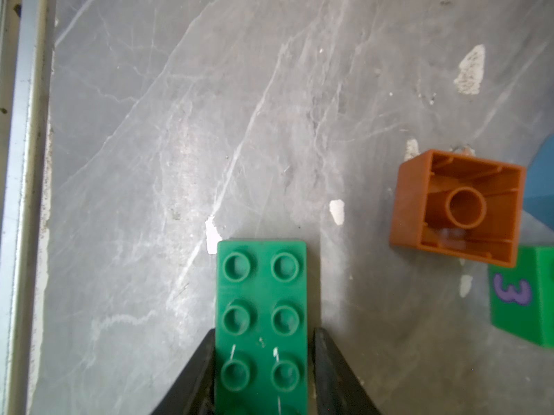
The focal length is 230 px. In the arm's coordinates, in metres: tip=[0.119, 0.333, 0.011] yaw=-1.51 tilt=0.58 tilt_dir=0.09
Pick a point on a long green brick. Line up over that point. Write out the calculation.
Long green brick: at (260, 323)
Spot straight below the gripper: (264, 341)
Offset right in the picture ≈ -0.001 m
Offset up in the picture ≈ 0.012 m
Picture right, in the arm's axes = (cos(yaw), sin(yaw)) = (cos(-1.51), sin(-1.51)) = (0.061, -0.998)
Picture up, in the arm's axes = (-sin(yaw), cos(yaw)) = (0.998, 0.061)
Move = offset right × picture right + offset up × picture up = -0.001 × (0.061, -0.998) + 0.012 × (0.998, 0.061) = (0.012, 0.002) m
Target = tip + move = (0.119, 0.333) + (0.012, 0.002) = (0.131, 0.335) m
Length of the move = √(0.012² + 0.002²) = 0.012 m
Lined up before moving (within 0.02 m)? 0.012 < 0.02, so yes
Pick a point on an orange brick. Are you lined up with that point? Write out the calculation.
Orange brick: at (459, 208)
Spot straight below the gripper: (264, 341)
Offset right in the picture ≈ 0.072 m
Offset up in the picture ≈ 0.050 m
Picture right, in the arm's axes = (cos(yaw), sin(yaw)) = (cos(-1.51), sin(-1.51)) = (0.061, -0.998)
Picture up, in the arm's axes = (-sin(yaw), cos(yaw)) = (0.998, 0.061)
Move = offset right × picture right + offset up × picture up = 0.072 × (0.061, -0.998) + 0.050 × (0.998, 0.061) = (0.054, -0.069) m
Target = tip + move = (0.119, 0.333) + (0.054, -0.069) = (0.173, 0.264) m
Length of the move = √(0.054² + (-0.069)²) = 0.088 m
Lined up (within 0.02 m)? 0.088 ≥ 0.02, so no
